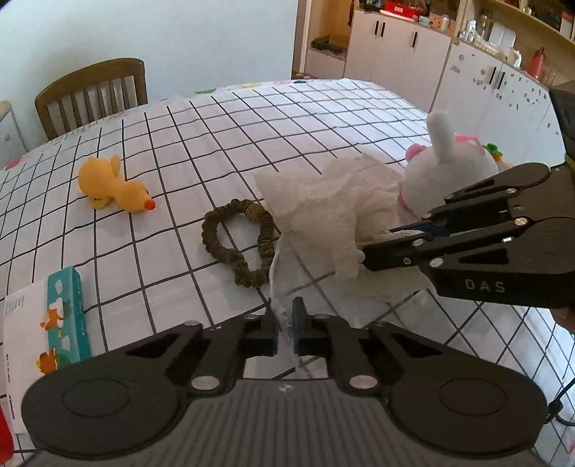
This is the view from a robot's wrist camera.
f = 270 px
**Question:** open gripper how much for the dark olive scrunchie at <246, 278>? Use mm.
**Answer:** 53

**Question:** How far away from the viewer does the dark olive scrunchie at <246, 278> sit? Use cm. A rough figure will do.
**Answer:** 18

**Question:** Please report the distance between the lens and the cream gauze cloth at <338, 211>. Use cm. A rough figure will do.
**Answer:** 17

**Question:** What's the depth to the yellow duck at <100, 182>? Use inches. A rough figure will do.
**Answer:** 8

